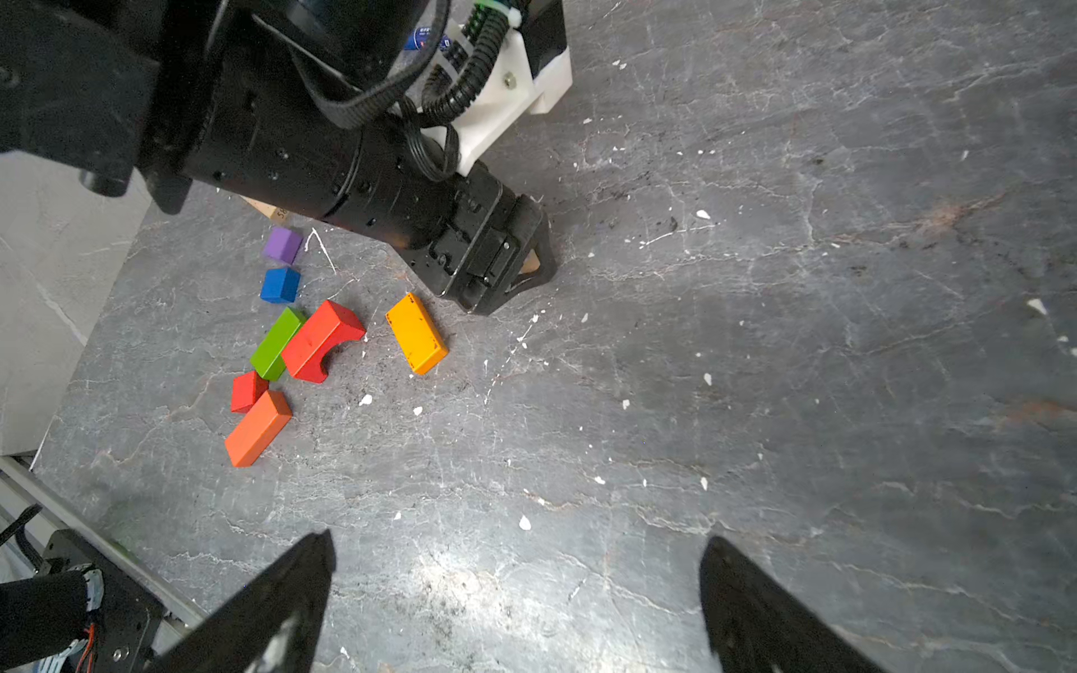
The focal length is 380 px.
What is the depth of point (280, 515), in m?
0.314
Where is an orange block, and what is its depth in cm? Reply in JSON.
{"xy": [267, 416], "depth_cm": 32.9}
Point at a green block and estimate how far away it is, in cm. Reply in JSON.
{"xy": [267, 360], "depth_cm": 34.6}
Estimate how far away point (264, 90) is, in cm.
12.5
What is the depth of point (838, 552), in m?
0.187
